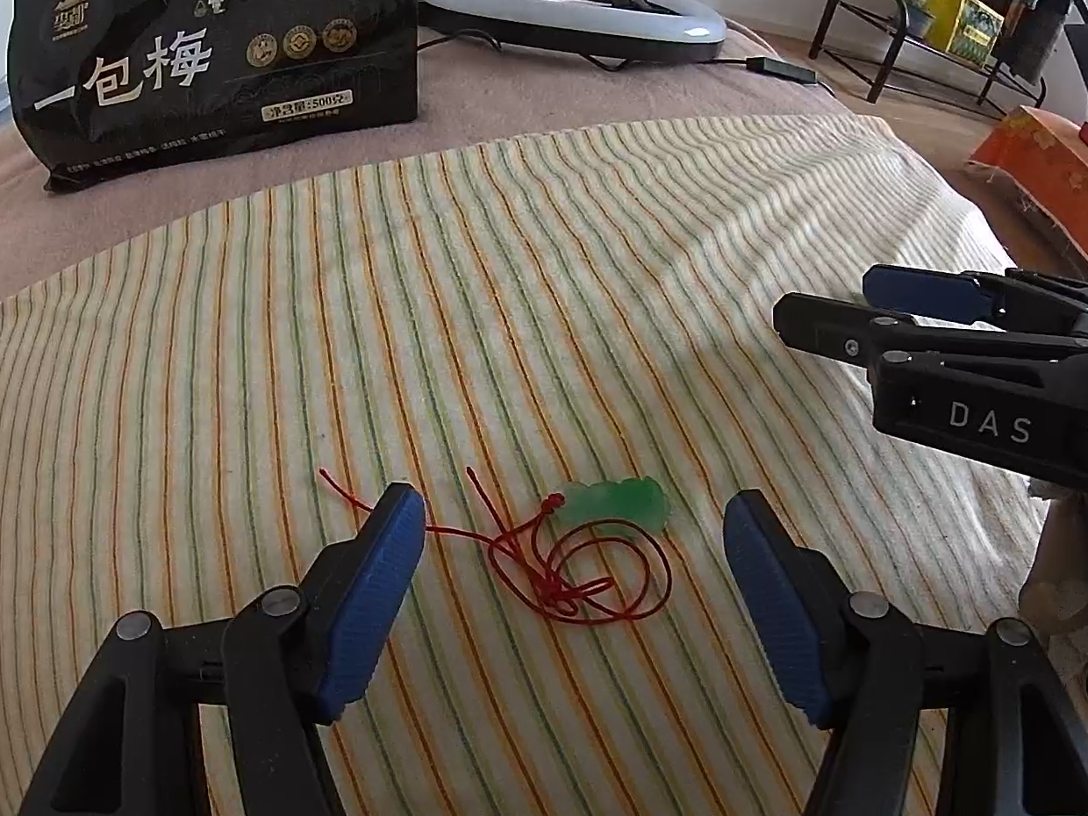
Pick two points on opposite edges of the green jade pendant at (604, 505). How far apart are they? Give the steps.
Actual span ≈ 2.9 cm
Endpoints: (561, 506), (669, 505)
Span in the image = √((669 - 561)² + (506 - 505)²) = 108 px
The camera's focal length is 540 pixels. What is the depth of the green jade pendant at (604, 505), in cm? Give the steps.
Distance from the camera = focal length · actual span / span in the image = 540 · 2.9 / 108 = 14.5 cm
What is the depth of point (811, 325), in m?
0.163
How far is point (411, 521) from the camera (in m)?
0.106
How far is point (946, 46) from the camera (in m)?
1.368
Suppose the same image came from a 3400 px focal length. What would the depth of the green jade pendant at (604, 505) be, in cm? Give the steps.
Distance from the camera = focal length · actual span / span in the image = 3400 · 2.9 / 108 = 91.3 cm
